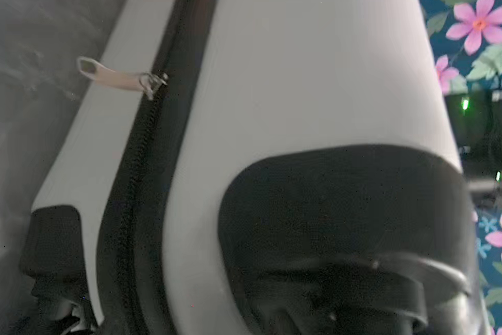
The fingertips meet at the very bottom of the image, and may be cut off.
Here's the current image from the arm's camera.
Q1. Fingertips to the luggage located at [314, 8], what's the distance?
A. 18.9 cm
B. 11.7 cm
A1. B. 11.7 cm

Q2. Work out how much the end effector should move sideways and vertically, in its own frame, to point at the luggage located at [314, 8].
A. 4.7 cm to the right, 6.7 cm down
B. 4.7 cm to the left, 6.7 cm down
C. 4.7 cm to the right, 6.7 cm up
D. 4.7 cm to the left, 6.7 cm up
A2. C. 4.7 cm to the right, 6.7 cm up

